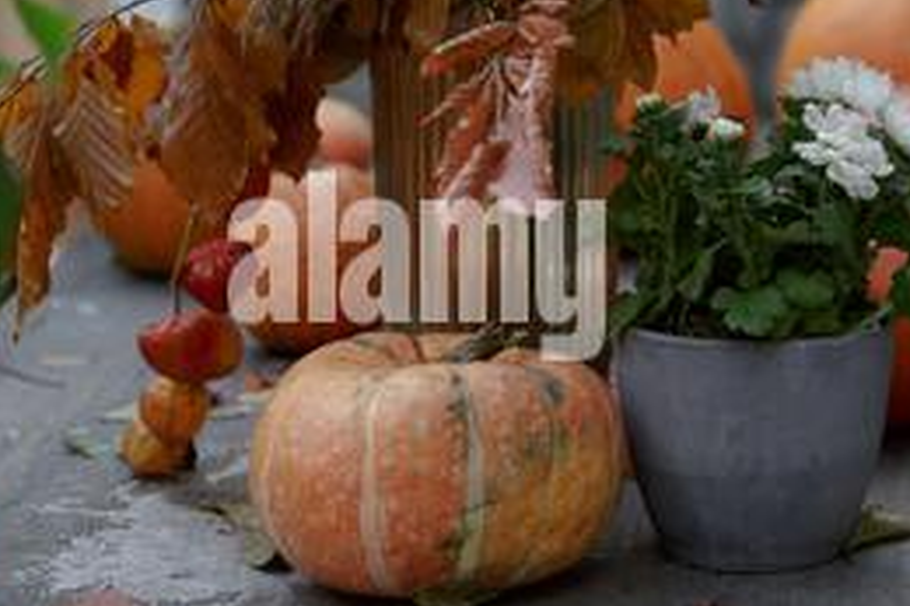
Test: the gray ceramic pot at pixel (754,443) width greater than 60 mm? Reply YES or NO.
YES
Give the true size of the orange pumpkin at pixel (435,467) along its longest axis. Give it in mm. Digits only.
174
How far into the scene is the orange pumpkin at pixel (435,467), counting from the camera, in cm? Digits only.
174.3
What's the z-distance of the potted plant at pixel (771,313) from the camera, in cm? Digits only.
176.7
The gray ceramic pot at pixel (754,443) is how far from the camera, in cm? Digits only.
179.7
